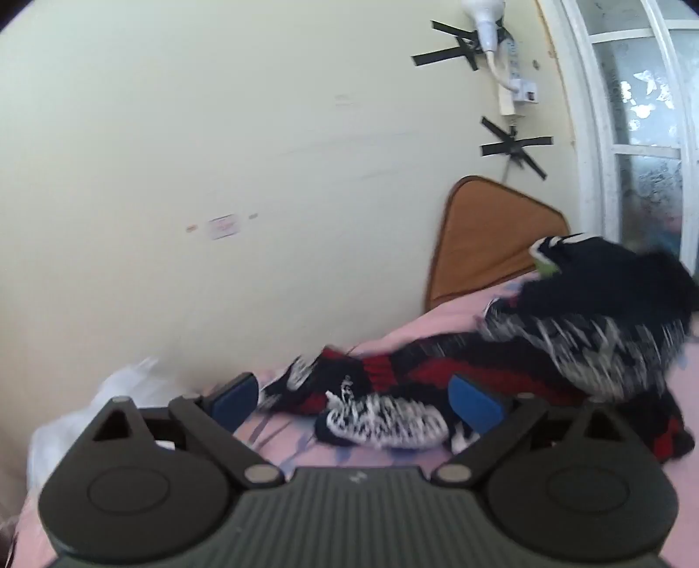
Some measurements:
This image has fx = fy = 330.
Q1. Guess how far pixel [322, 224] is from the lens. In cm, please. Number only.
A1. 41.0

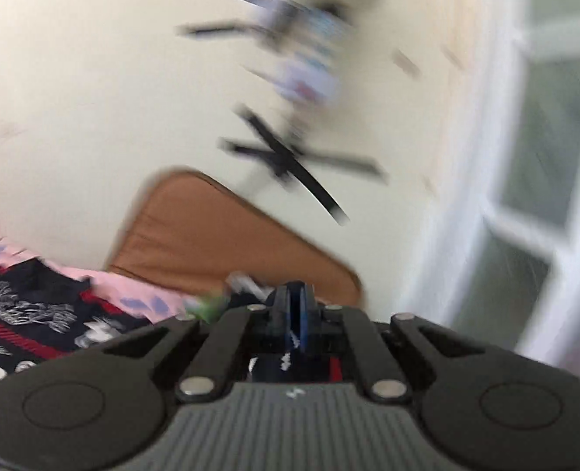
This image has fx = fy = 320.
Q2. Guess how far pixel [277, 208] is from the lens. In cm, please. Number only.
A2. 48.9

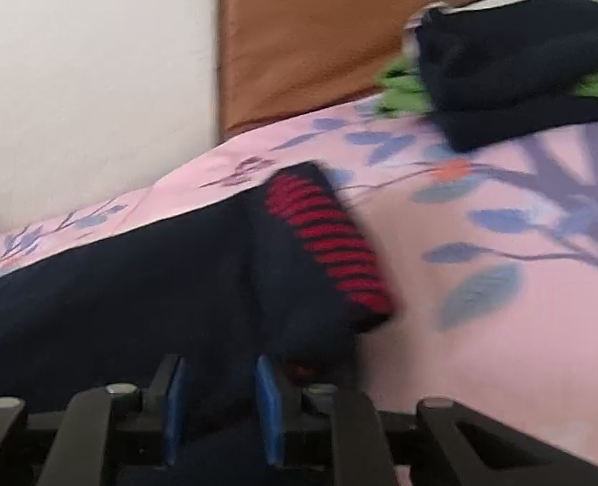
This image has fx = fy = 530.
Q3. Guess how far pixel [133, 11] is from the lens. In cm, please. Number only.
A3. 48.5

